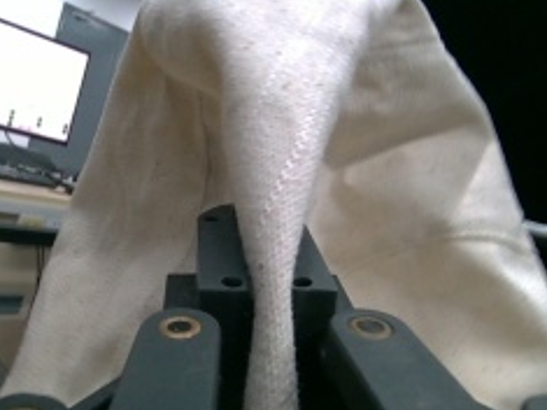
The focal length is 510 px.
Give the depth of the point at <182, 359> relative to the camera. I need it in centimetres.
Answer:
6.4
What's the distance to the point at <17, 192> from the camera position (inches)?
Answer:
56.3
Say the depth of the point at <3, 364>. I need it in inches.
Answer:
69.4
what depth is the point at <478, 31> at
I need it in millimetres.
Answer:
1176
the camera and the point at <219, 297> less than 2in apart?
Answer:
no
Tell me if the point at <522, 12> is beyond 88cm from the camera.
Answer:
yes
